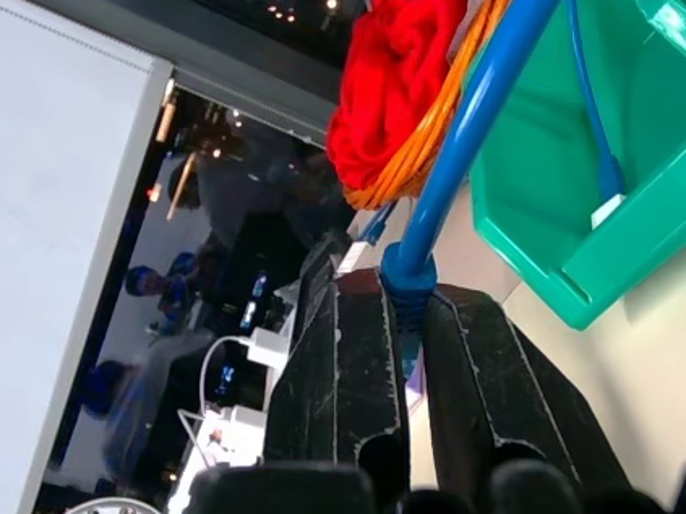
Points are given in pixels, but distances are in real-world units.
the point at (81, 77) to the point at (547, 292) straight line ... 848 mm.
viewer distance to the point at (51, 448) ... 1103 mm.
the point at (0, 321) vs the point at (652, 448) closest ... The point at (652, 448).
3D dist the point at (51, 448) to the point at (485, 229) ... 1052 mm.
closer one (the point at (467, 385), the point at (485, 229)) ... The point at (467, 385).
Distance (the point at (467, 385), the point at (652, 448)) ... 199 mm.
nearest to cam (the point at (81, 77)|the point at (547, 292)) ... The point at (547, 292).
